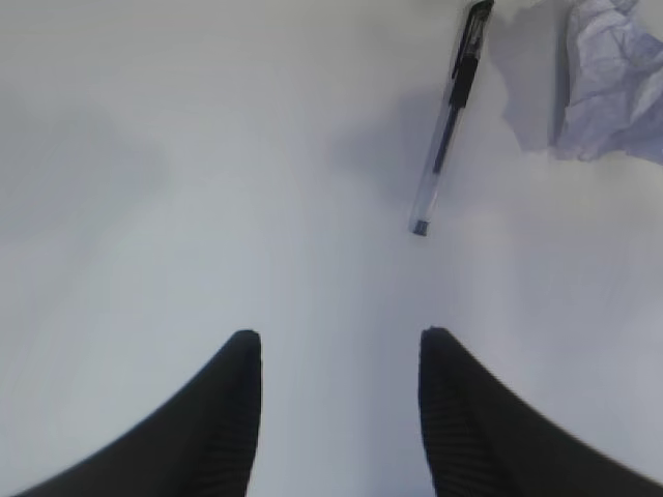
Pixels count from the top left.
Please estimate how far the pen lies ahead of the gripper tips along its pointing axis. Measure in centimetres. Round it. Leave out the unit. 23
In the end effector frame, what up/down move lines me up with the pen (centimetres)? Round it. up: 6
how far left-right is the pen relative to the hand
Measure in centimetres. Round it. right: 8
